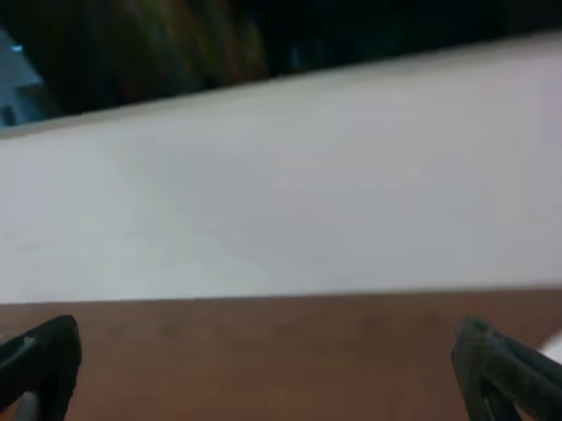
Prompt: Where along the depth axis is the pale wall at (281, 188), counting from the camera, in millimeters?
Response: approximately 638 mm

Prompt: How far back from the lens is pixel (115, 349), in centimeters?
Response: approximately 61.1 cm

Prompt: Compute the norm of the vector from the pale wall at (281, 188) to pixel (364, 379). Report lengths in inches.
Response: approximately 12.3 in

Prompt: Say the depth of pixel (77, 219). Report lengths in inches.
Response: approximately 28.7 in

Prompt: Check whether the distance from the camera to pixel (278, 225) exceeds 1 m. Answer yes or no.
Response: no

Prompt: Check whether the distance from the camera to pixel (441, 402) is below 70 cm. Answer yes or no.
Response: yes

